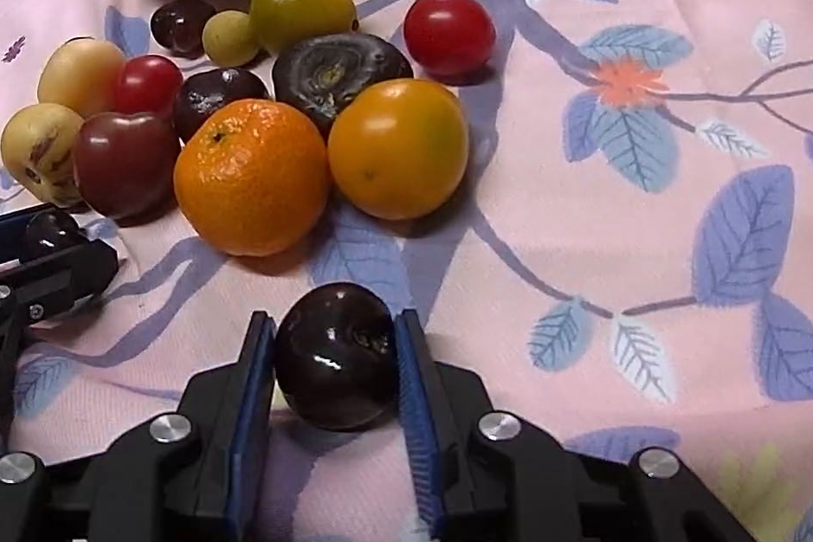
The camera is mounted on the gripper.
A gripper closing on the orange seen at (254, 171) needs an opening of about 0.04 m.
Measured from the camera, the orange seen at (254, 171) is 0.14 m away.
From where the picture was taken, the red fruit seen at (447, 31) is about 0.17 m away.
